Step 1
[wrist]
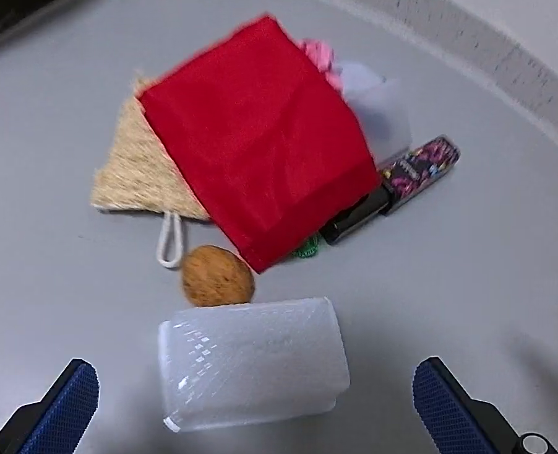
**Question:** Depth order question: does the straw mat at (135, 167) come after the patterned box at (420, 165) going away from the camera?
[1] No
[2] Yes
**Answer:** 1

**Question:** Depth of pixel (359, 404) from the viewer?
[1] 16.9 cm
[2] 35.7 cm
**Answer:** 1

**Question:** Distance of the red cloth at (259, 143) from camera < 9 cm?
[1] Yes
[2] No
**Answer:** 2

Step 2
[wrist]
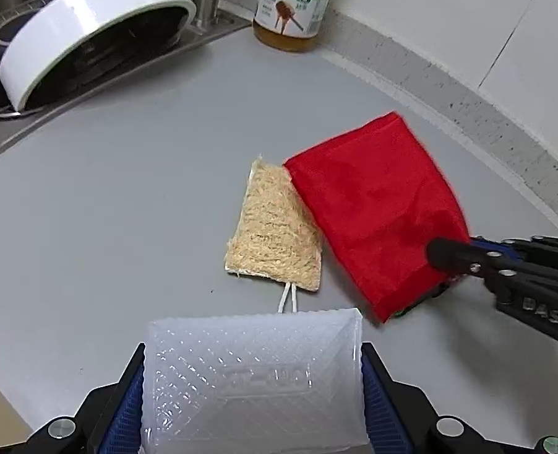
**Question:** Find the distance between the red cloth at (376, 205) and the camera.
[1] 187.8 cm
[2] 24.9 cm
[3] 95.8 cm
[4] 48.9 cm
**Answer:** 2

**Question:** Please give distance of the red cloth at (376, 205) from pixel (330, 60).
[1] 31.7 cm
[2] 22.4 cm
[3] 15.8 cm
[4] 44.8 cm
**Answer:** 1

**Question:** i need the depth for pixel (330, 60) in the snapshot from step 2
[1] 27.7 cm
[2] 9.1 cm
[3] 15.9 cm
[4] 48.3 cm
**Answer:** 4

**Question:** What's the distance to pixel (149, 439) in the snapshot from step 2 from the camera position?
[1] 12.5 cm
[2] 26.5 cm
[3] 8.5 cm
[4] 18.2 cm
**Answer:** 3

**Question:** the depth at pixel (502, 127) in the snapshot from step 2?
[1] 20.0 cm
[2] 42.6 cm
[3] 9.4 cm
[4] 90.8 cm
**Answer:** 2

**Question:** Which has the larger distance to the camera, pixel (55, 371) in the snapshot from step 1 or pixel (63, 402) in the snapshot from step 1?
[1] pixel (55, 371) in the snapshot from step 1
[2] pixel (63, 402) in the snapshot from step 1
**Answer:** 1

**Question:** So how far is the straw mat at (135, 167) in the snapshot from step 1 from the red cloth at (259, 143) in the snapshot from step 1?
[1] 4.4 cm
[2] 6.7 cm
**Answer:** 2

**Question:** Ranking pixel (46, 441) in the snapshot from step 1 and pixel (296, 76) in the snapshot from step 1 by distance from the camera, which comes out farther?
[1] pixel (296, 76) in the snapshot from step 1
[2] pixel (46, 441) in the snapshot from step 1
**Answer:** 1

